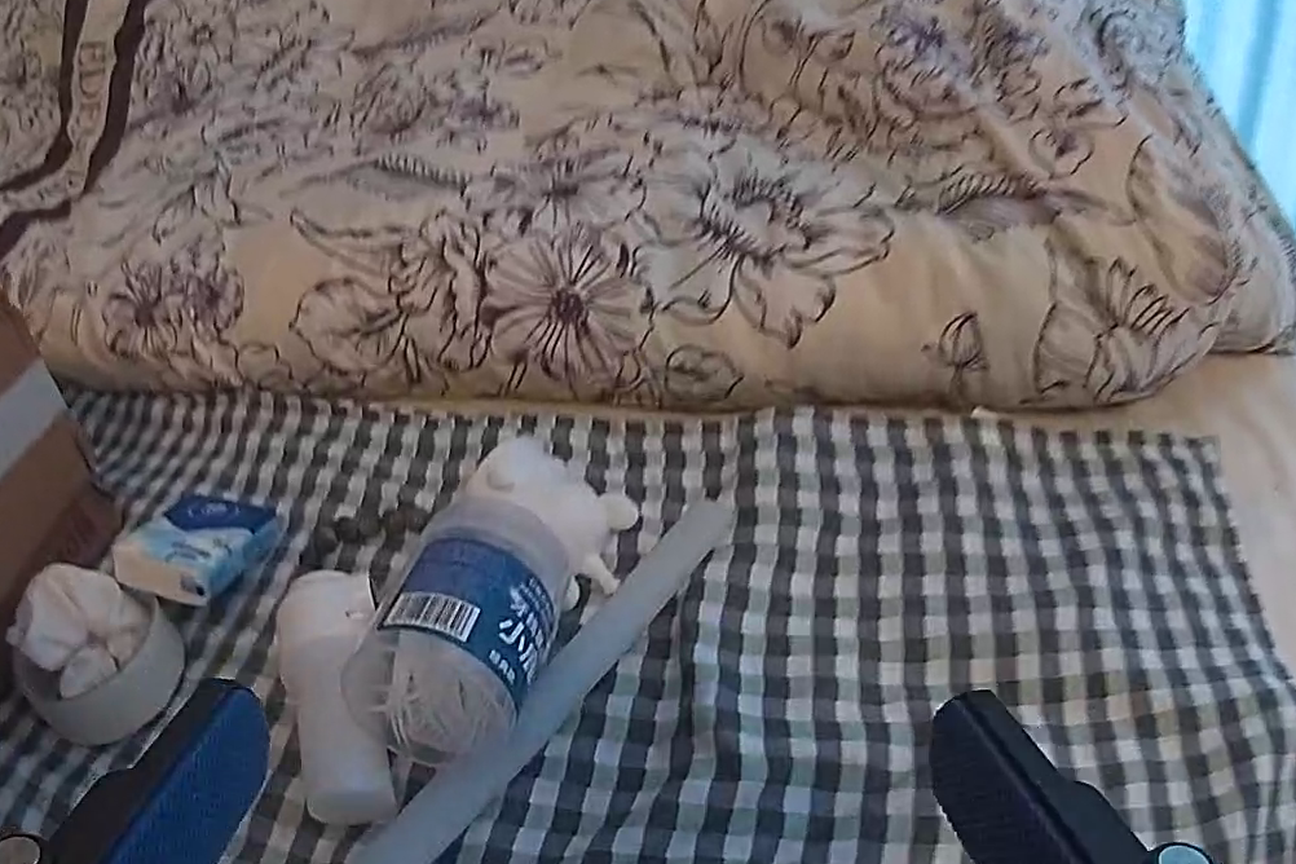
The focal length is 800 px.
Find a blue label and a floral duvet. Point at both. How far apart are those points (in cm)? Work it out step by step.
Blue label: at (470, 591), depth: about 26.2 cm
Floral duvet: at (549, 129), depth: about 47.6 cm
Difference across the image: about 25.3 cm
Depth difference = 47.6 - 26.2 = 21.4 cm
Straight-line distance = sqrt(difference across the image^2 + depth difference^2) = sqrt(25.3^2 + 21.4^2) = 33.1 cm
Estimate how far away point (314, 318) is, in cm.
42.0
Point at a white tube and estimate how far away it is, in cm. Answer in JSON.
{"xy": [391, 859], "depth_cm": 24.6}
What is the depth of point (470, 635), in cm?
24.8
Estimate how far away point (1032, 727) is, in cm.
26.2
